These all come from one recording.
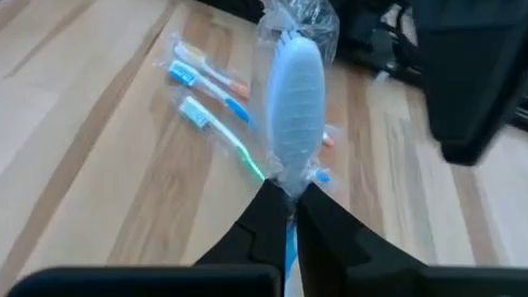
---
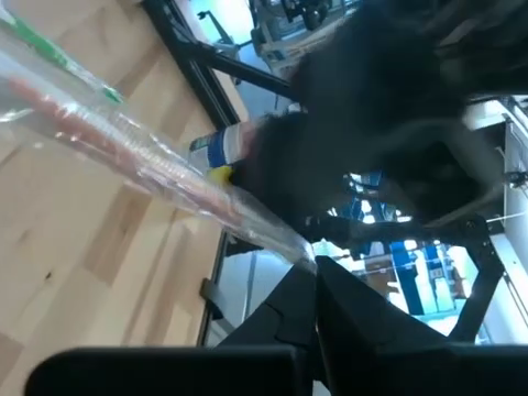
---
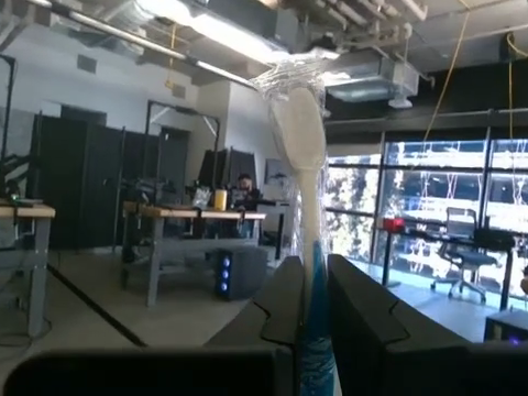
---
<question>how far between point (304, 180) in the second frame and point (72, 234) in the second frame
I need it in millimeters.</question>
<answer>244</answer>
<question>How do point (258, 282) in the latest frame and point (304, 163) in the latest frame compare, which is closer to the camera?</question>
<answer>point (304, 163) in the latest frame</answer>
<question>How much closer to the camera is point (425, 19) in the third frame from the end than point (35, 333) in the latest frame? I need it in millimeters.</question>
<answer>2257</answer>
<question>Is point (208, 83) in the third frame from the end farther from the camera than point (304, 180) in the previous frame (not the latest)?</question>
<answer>yep</answer>
